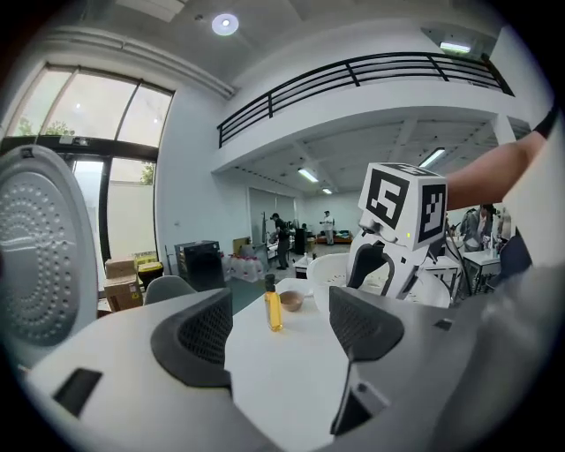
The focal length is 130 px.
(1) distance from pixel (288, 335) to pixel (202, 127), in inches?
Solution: Around 204 in, point to point.
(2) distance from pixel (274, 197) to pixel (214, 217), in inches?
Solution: Around 143 in, point to point.
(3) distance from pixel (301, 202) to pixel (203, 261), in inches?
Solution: Around 294 in, point to point.
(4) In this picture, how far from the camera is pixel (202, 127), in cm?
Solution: It's about 329 cm away.
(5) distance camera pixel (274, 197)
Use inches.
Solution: Close to 267 in.
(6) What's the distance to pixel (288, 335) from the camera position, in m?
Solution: The camera is 0.45 m from pixel (288, 335).
